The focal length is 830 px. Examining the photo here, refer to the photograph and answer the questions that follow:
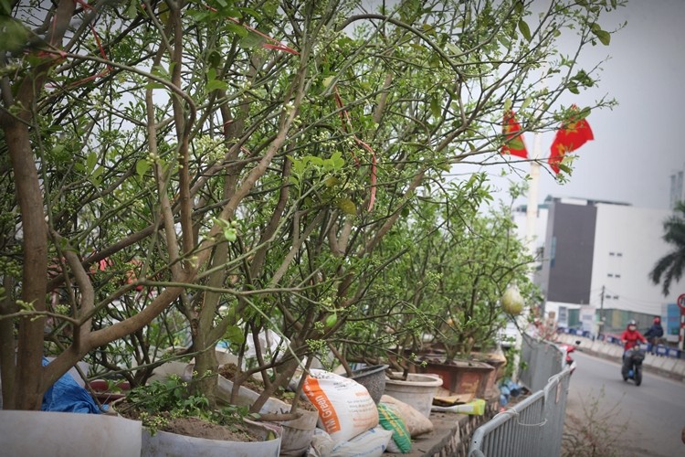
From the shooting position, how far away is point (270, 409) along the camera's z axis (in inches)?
212

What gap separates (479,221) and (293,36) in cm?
744

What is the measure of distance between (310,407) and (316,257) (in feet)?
3.81

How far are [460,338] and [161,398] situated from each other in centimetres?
710

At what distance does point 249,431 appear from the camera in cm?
438

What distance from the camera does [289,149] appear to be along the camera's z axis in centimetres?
482

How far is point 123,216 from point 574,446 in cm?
686

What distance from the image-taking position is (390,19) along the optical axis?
11.9 ft

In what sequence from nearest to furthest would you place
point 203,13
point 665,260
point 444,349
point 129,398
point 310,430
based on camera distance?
point 203,13
point 129,398
point 310,430
point 444,349
point 665,260

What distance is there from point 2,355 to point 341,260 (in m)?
2.04

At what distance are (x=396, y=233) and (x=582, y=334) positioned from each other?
59.7 meters

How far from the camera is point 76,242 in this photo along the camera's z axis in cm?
353

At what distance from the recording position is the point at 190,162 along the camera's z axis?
4051 millimetres

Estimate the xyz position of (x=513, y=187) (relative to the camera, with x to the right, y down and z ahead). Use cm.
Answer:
(205, -49, 992)

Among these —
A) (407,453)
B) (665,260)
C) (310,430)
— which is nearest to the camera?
(310,430)

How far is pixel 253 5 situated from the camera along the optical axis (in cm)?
381

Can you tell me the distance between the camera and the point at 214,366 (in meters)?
4.74

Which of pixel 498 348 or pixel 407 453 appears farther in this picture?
pixel 498 348

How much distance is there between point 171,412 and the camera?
4211 millimetres

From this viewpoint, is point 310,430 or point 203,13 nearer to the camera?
point 203,13

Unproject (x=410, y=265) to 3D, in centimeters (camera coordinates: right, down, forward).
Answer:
(76, 41, 926)

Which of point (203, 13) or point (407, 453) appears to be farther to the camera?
point (407, 453)

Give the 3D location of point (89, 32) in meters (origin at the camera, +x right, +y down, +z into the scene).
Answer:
(-1.35, -1.05, 4.43)
